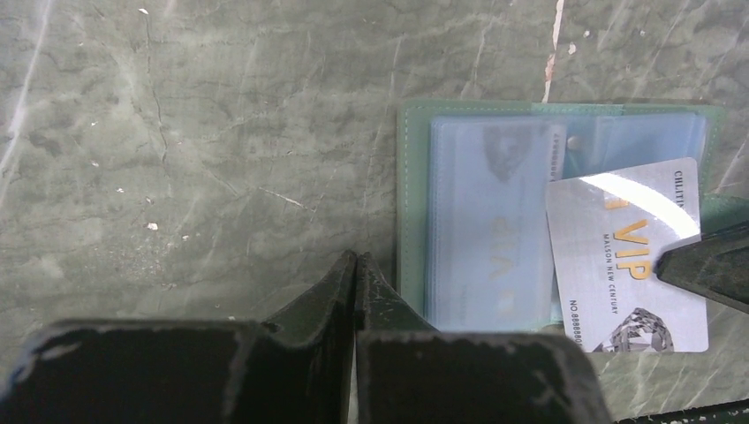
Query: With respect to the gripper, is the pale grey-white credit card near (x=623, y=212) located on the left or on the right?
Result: right
